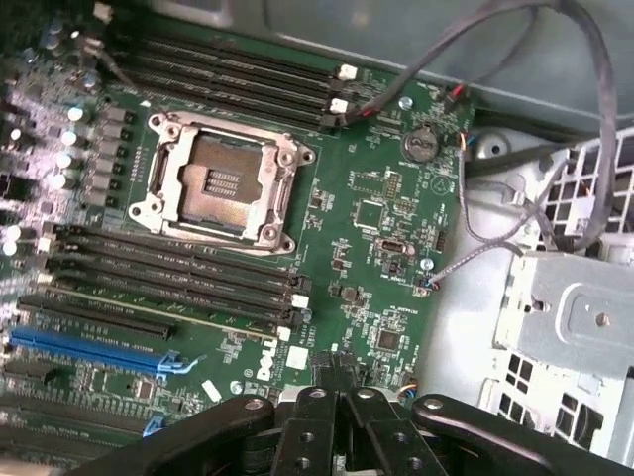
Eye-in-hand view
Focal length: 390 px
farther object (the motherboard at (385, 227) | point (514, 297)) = The motherboard at (385, 227)
